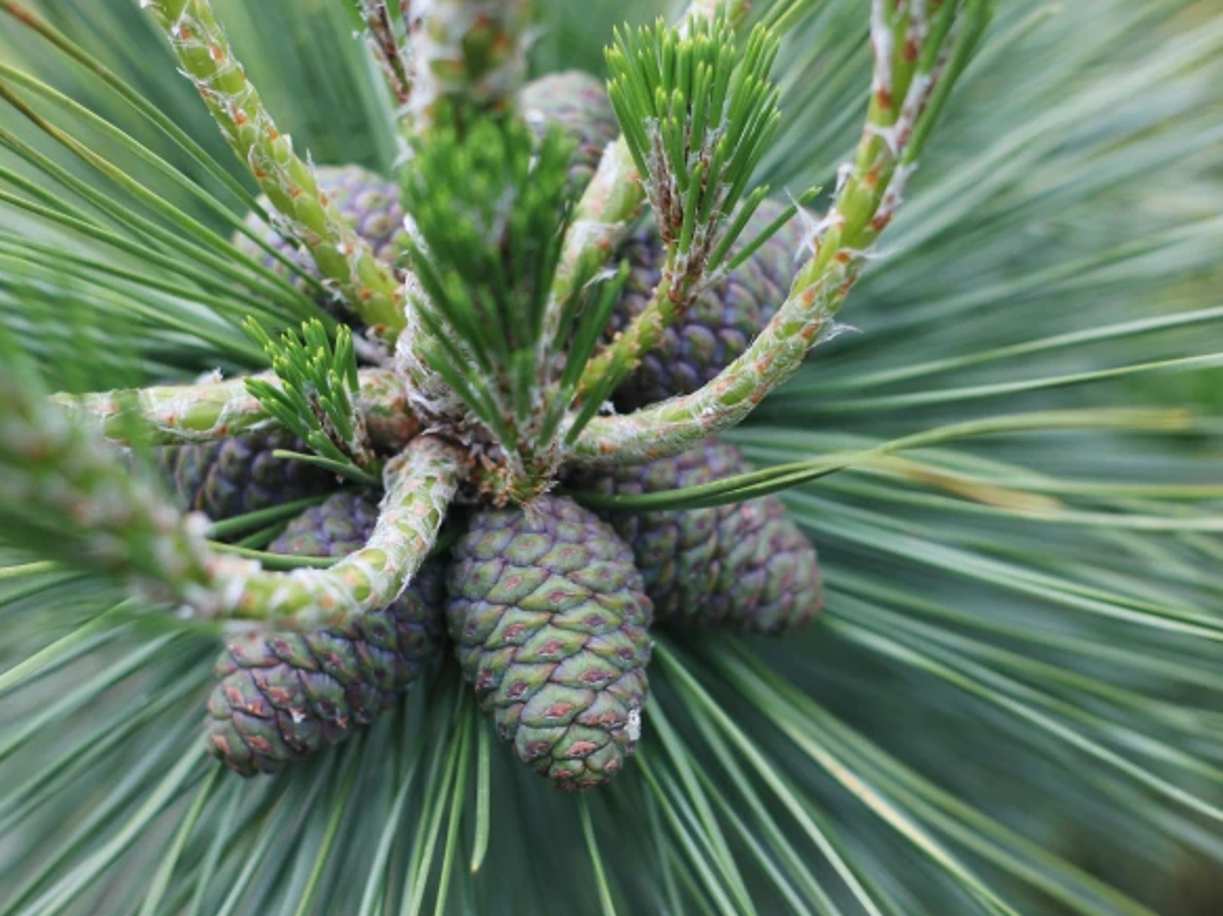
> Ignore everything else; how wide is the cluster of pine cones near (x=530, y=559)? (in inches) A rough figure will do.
It's about 4 in across.
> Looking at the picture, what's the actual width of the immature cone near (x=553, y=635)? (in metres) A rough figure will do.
roughly 0.03 m
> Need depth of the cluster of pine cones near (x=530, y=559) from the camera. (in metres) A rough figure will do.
0.28 m or so.
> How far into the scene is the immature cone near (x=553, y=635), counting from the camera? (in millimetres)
It's roughly 275 mm from the lens.
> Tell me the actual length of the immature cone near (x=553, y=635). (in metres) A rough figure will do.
I make the immature cone near (x=553, y=635) about 0.05 m.
